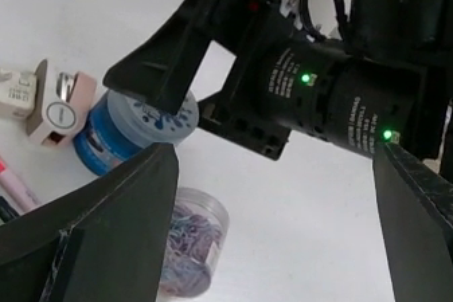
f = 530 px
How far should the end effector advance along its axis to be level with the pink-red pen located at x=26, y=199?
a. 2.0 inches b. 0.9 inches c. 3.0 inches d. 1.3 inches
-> c. 3.0 inches
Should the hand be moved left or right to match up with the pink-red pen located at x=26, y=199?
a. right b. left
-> b. left
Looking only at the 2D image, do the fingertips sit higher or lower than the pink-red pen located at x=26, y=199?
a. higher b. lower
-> a. higher
